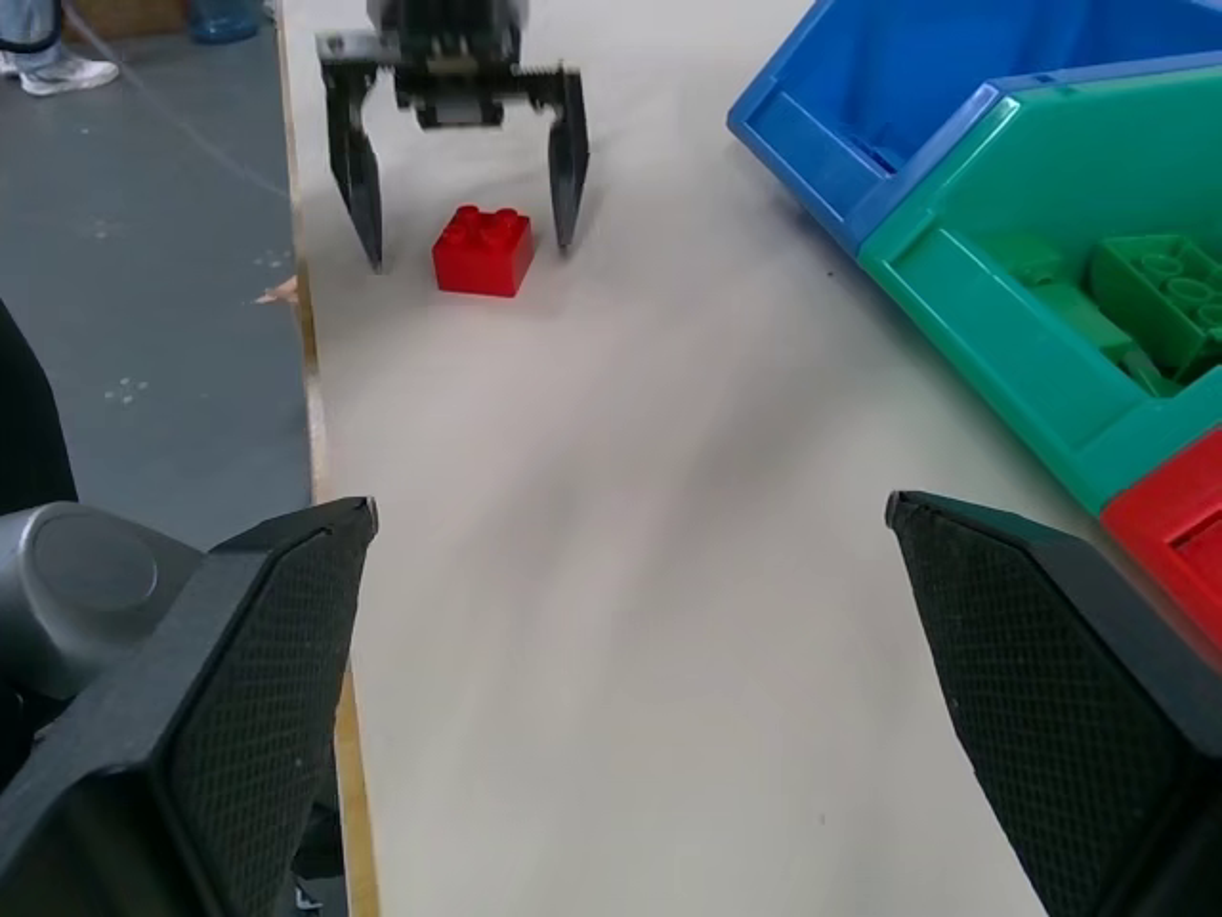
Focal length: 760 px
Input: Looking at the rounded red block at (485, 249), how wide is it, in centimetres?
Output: My estimate is 3.7 centimetres.
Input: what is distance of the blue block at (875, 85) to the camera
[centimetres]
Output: It's roughly 33.0 centimetres from the lens.
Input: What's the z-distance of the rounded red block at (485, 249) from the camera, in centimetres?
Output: Looks like 28.0 centimetres.
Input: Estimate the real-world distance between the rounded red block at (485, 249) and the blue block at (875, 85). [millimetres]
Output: 192 millimetres or so.
